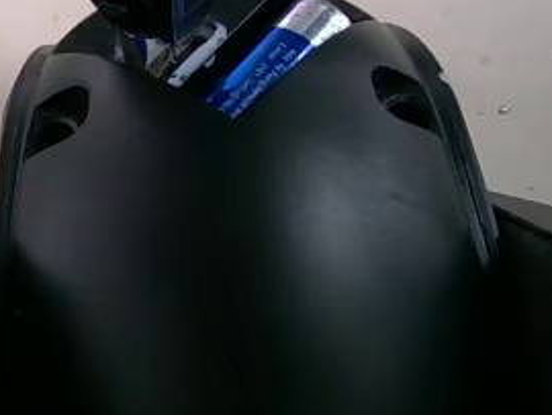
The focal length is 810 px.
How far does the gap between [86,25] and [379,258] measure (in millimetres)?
47

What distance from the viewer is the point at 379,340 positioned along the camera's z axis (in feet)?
0.262

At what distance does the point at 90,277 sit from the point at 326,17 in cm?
4.3

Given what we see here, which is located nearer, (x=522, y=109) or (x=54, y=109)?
(x=54, y=109)

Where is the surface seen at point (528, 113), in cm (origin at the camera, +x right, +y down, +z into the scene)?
(3.8, -1.4, 12.7)

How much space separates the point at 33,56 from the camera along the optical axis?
0.103m

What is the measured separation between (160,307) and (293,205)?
0.017 metres

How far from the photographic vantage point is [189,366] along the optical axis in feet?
0.255

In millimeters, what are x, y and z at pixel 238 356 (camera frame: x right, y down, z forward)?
(-4, 14, 78)

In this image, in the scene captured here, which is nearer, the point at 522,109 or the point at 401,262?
the point at 401,262

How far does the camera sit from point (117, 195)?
0.085m

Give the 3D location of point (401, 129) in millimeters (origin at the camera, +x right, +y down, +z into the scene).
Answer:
(14, -9, 93)

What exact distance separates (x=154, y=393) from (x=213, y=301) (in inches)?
0.41

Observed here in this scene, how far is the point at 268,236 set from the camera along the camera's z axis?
83 mm

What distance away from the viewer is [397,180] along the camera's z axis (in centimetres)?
8.9

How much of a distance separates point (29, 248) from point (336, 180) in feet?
0.110

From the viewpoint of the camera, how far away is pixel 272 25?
0.318ft

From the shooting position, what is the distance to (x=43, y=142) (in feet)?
0.303

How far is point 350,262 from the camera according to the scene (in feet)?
0.272
